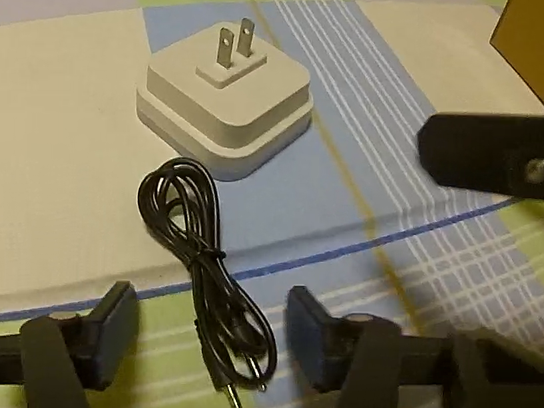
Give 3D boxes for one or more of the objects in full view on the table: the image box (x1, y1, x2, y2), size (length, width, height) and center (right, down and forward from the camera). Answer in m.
- white power adapter: [136, 19, 313, 180]; [0.058, 0.058, 0.037]; [-0.018, -0.044, 0.202] m

